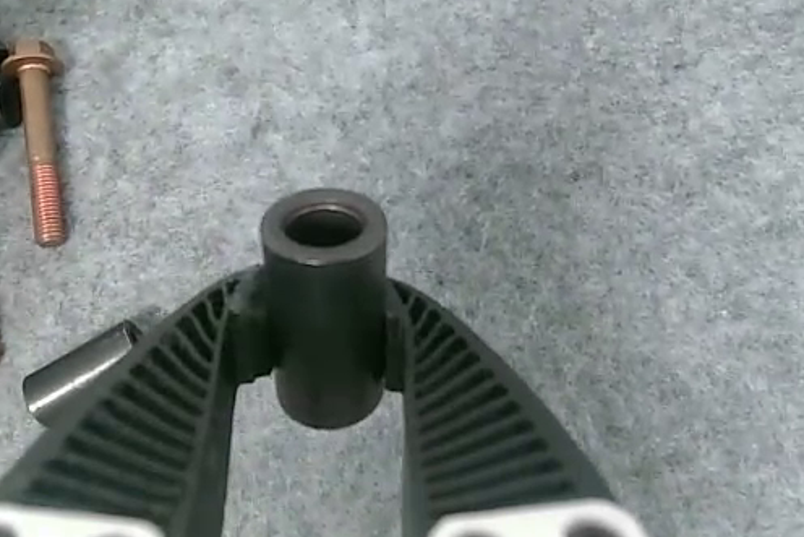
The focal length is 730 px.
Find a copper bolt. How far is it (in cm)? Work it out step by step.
Pixel: (34, 60)
Edges: (30, 39), (36, 240)
Span in pixels = sqrt((36 - 30)**2 + (240 - 39)**2) = 201 px
True span ~ 7.2 cm
Distance = focal length * true span / span in pixels = 730 * 7.2 / 201 = 26.1 cm
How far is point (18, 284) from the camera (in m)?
0.24
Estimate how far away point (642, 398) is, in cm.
21.5
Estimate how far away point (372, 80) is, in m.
0.26
